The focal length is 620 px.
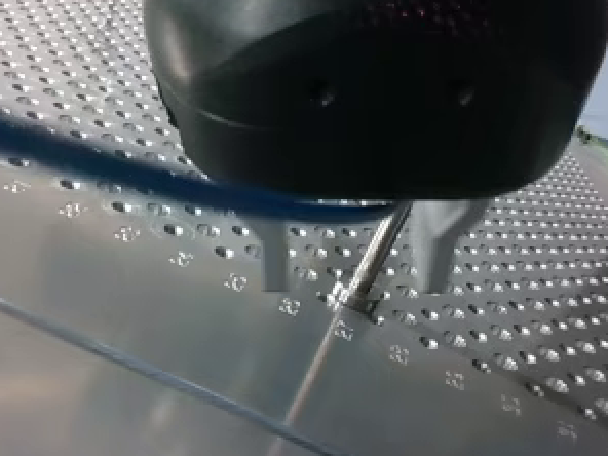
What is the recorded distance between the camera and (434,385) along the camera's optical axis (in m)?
0.199

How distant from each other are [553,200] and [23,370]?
396 millimetres

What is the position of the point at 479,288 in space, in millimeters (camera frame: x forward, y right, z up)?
(275, 78, -27)

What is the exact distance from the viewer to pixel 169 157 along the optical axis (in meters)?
0.276

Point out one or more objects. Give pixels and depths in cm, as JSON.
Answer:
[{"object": "upright post", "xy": [376, 247], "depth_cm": 21.8}]

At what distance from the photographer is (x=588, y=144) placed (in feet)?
2.410

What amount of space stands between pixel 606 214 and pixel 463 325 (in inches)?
11.45

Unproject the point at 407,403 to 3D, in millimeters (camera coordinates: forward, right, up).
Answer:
(186, 31, -53)

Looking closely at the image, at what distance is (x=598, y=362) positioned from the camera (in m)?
0.254

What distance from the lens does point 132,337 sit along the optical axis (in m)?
0.168

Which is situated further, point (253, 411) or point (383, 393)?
point (383, 393)

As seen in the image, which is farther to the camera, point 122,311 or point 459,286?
point 459,286

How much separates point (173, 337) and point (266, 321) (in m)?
0.033

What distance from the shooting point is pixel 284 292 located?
0.704 feet

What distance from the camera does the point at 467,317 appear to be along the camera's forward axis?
247 mm

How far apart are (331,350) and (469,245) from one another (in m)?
0.143

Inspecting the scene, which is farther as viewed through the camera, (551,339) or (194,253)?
(551,339)

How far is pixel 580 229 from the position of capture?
0.413 m
